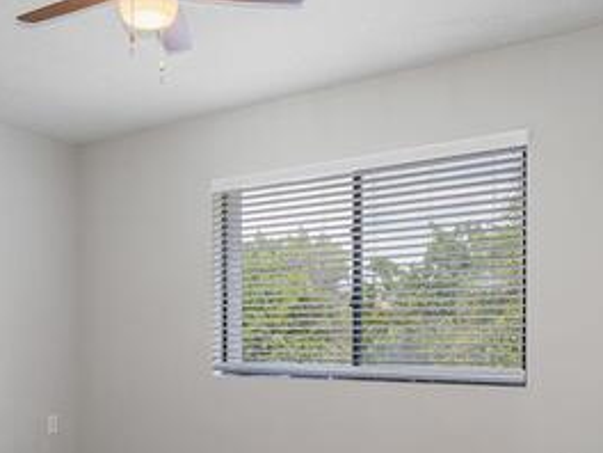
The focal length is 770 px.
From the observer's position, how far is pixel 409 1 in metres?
3.20

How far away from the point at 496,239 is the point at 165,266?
2019mm

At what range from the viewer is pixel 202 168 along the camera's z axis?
4.64 meters

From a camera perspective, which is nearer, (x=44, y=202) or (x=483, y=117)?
(x=483, y=117)

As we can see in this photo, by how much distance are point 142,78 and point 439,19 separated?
1.51 meters

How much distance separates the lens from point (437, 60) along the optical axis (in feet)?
12.7

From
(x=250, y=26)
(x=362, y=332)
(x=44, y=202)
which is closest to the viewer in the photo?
(x=250, y=26)

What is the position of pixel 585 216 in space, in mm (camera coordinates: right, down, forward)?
(1197, -27, 3426)

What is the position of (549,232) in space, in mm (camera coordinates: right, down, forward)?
(1071, 40, 3496)

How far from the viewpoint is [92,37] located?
11.3ft

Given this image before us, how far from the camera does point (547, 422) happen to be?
11.1 feet

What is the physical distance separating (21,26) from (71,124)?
1487 millimetres

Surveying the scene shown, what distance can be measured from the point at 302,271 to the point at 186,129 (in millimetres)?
1177

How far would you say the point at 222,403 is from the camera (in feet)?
14.3

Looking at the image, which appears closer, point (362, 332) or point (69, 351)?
point (362, 332)

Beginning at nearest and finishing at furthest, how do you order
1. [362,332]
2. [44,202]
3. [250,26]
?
[250,26]
[362,332]
[44,202]

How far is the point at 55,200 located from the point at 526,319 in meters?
3.07

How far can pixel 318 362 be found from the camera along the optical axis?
4165mm

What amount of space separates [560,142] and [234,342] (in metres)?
2.08

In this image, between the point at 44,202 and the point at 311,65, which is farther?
the point at 44,202

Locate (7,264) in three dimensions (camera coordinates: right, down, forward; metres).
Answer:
(-1.83, 0.23, 4.61)

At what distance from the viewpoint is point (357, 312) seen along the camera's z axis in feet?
13.4

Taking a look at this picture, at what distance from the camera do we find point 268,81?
408cm
